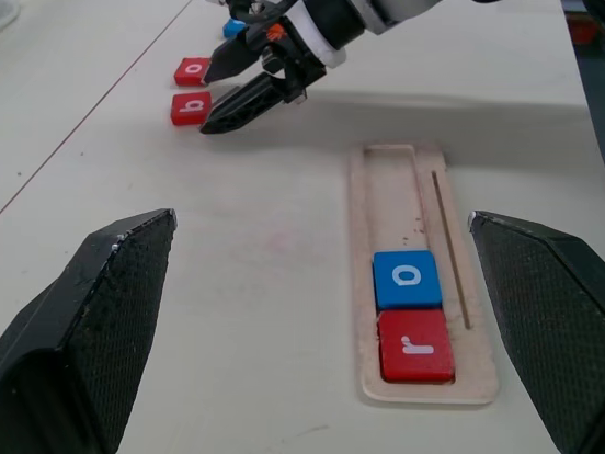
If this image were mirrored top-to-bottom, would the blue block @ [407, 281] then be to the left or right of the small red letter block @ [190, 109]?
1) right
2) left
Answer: 1
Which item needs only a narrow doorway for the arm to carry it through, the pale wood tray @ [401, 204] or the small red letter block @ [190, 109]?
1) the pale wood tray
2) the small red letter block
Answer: 2
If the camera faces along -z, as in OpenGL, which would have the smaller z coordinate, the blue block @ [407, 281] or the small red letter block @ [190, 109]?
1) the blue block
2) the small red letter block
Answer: 2
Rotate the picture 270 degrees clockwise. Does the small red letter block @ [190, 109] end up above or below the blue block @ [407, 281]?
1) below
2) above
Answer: 1
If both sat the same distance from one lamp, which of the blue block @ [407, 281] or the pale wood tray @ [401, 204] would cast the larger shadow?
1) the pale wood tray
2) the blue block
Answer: 1
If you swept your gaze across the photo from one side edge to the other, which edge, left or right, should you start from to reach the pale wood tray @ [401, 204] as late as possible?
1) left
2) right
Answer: 1
